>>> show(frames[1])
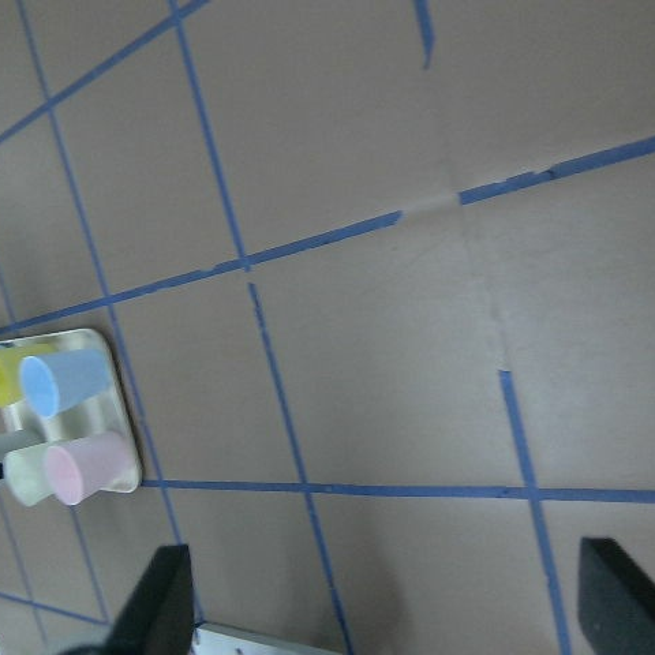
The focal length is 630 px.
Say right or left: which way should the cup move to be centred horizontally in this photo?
right
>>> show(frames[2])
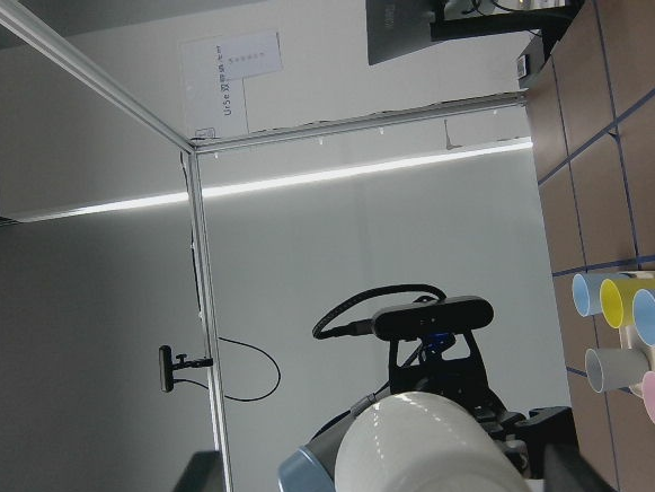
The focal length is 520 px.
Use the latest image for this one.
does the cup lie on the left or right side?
right
